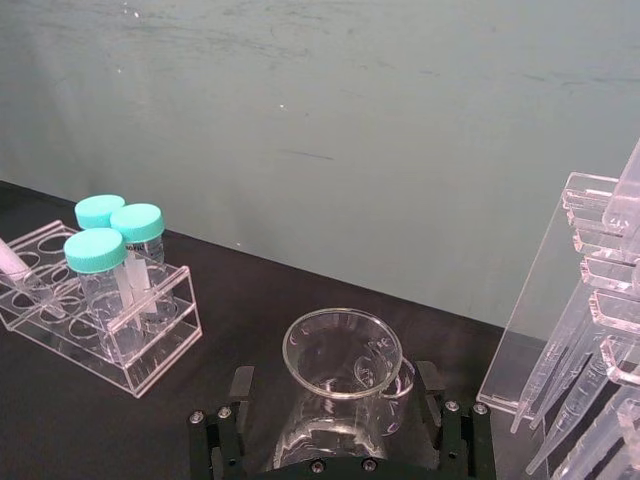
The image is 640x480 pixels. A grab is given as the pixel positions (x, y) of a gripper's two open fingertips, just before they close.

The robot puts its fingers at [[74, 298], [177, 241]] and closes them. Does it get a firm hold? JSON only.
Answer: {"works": true}

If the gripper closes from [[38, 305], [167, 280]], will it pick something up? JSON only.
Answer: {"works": true}

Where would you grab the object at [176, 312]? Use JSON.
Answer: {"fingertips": [[65, 270], [185, 256]]}

